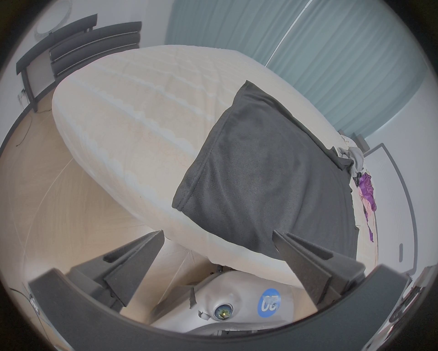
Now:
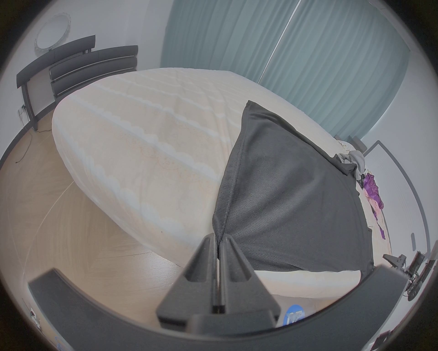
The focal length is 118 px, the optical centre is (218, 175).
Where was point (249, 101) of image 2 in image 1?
[247, 82]
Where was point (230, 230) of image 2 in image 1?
[196, 200]
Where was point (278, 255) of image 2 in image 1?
[242, 230]
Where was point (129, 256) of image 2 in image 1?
[122, 228]
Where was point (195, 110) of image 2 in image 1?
[185, 89]
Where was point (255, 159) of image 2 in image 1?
[237, 138]
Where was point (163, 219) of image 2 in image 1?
[141, 185]
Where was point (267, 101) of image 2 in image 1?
[268, 85]
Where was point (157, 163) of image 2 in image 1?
[141, 137]
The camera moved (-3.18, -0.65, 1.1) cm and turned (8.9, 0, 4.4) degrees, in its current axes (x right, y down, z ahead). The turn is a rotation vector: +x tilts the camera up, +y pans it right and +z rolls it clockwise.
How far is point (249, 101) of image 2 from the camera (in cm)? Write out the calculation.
Match in image 1: (247, 82)
Lens distortion: too large to triangulate
Estimated depth: about 33.4 cm
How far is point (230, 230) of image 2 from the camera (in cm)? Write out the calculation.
Match in image 1: (196, 200)
Lens distortion: small
With the camera's turn undone = (196, 200) rotated by (-8.9, 0, -4.4) degrees = (198, 222)
Shift in x = 198 - 230 = -32 px
Pixels from centre = 198 - 218 = -20 px
Depth = (focal length * move right - pixels from centre * move ahead) / shift = (118 * (-3.18) - (-20) * 1.1) / (-32) = (-375.24 - (-22)) / (-32) = -353.24 / (-32) = 11.0 cm
